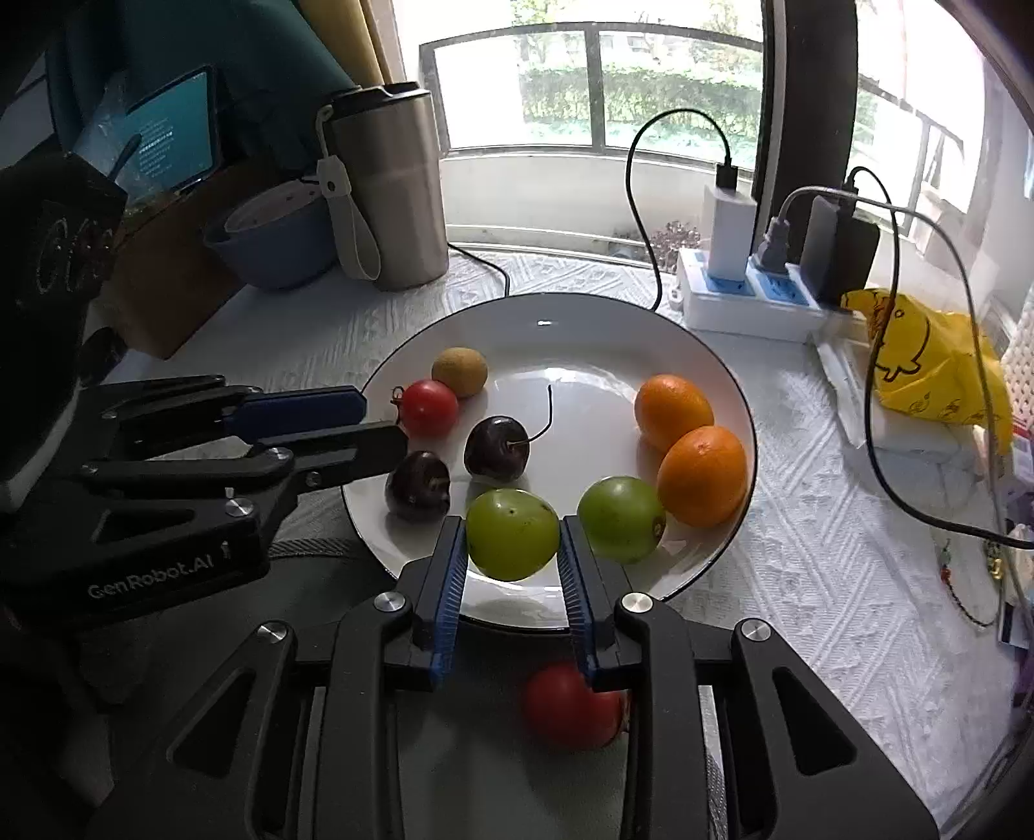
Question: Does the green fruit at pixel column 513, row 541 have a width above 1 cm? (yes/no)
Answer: yes

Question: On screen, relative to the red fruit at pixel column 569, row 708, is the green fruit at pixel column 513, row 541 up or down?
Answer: up

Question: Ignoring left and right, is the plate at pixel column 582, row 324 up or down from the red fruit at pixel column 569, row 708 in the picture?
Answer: up

